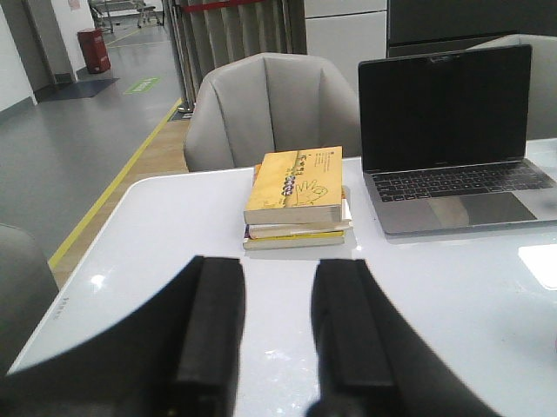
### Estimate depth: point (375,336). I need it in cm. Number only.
8

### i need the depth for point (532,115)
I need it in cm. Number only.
105

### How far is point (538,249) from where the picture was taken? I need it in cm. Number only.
58

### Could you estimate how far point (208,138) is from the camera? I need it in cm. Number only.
108

